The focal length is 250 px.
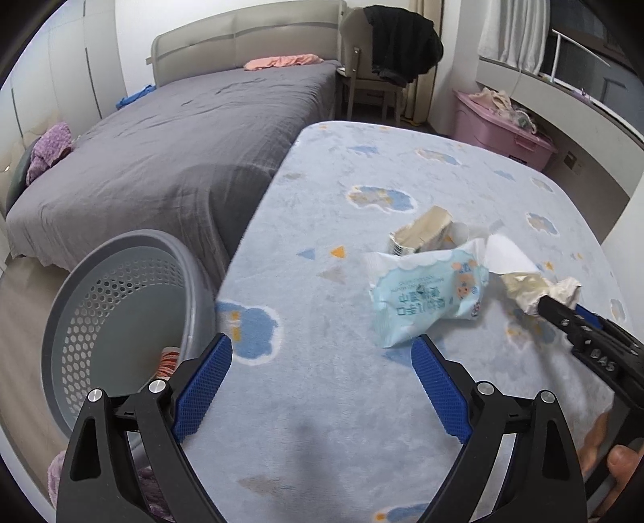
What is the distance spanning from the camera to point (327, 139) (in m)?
0.413

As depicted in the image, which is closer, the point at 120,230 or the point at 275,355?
the point at 275,355

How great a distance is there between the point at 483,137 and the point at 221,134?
112.9 centimetres

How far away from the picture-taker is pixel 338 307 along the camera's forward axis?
8.09 inches

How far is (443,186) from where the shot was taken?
1.071 ft

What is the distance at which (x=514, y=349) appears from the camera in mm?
173

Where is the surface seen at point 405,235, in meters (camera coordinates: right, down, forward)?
(0.072, -0.030, 0.206)

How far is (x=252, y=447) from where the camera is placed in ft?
0.439

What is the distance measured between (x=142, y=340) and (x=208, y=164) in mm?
301

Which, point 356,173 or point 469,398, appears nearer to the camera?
point 469,398

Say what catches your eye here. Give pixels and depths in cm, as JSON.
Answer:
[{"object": "grey perforated basket", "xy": [133, 237], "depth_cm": 23.0}, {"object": "grey bed", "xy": [160, 161], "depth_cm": 32.3}, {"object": "torn cardboard box", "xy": [423, 233], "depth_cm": 20.9}, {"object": "pink storage box", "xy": [499, 128], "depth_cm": 76.4}, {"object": "pale blue wet-wipe packet", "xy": [426, 293], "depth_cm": 17.5}]

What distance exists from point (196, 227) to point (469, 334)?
358mm

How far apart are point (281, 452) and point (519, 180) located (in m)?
0.608

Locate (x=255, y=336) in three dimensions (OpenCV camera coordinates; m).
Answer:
(-0.054, 0.053, 0.188)

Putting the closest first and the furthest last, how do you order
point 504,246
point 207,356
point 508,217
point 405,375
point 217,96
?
point 207,356 < point 405,375 < point 504,246 < point 508,217 < point 217,96

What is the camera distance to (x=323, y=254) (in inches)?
9.50

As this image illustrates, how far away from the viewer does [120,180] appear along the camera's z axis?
31.7cm

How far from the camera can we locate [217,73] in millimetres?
1419
